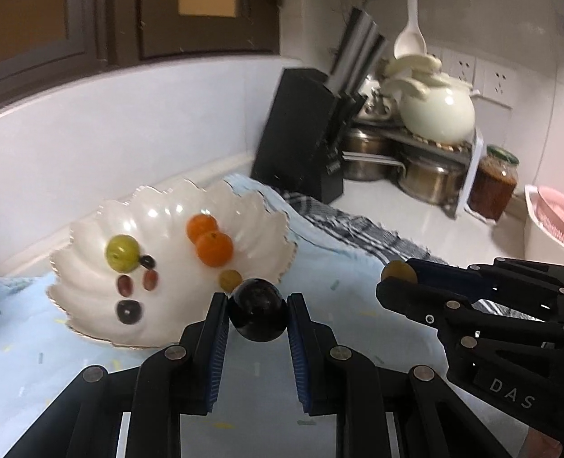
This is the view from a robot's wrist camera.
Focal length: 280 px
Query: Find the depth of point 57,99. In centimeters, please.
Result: 23.4
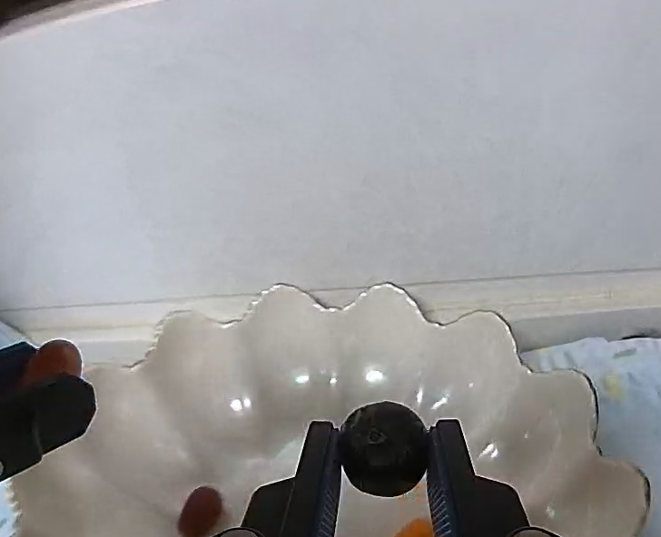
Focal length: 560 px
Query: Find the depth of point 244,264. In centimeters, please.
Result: 33.9
